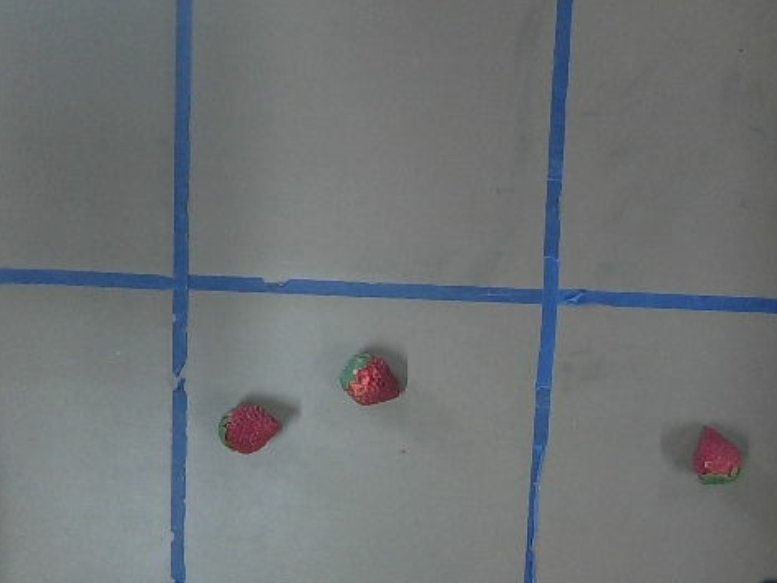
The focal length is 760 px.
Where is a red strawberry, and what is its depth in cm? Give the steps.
Location: (248, 427)
Opposite edges: (227, 447), (265, 409)
Apparent size = √((265 - 227)² + (447 - 409)²) = 54 px
Actual size ≈ 3.4 cm
Depth = focal length × actual size / apparent size = 760 × 3.4 / 54 = 47.9 cm
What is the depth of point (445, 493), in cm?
51.6
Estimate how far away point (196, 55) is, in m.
0.487
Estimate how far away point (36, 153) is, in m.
0.493
